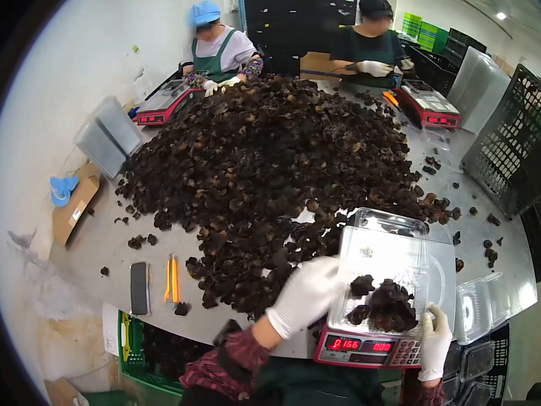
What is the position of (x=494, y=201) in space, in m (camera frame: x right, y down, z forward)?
(0.937, -0.024, 0.485)

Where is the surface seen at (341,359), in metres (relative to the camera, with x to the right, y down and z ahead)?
(0.136, 0.330, 0.325)

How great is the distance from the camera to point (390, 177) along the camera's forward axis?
573mm

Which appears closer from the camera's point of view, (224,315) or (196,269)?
(224,315)

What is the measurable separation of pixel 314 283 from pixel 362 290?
0.12 m

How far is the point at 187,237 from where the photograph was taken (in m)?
0.59

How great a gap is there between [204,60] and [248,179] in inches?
43.64

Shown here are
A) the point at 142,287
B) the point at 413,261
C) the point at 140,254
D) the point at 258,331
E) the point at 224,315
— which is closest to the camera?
the point at 258,331

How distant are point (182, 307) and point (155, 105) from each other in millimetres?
1041

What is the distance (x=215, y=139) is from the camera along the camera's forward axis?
24.32 inches

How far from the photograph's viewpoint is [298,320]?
26.5 centimetres

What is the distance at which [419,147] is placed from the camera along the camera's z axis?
0.69m

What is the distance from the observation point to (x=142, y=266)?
0.53 meters

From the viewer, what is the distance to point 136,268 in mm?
533

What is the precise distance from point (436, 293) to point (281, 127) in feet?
1.98

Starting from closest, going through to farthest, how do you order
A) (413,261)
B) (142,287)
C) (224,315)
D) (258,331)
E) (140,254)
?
(258,331)
(413,261)
(224,315)
(142,287)
(140,254)

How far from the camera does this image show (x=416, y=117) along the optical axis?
80.0 cm

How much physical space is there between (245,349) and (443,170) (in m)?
0.87

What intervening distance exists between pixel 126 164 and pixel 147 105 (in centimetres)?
37.6

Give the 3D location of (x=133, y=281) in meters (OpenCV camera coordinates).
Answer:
(-0.442, 0.232, 0.513)

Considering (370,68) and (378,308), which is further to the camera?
(370,68)

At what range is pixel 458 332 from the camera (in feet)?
0.93
